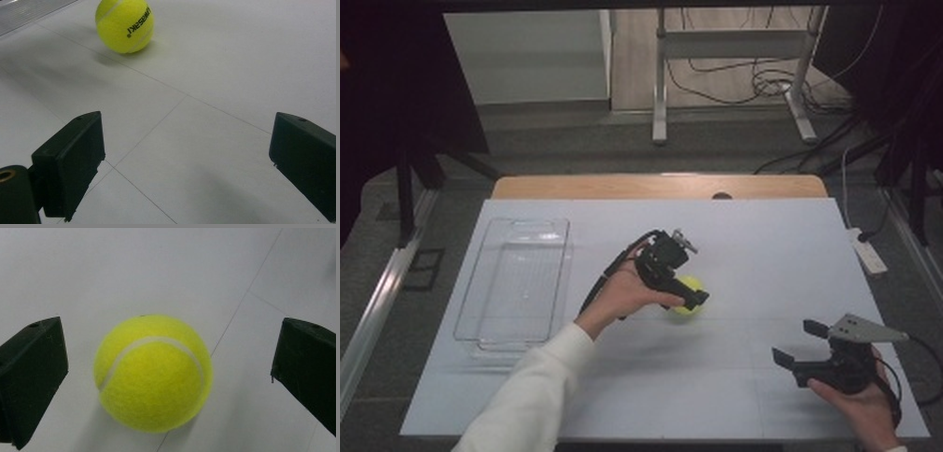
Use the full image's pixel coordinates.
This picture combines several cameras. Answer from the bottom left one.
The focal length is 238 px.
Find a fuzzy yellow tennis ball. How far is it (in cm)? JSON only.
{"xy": [153, 372], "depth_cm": 10.6}
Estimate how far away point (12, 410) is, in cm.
6.6
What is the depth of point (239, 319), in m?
0.192
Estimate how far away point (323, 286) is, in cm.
21.2
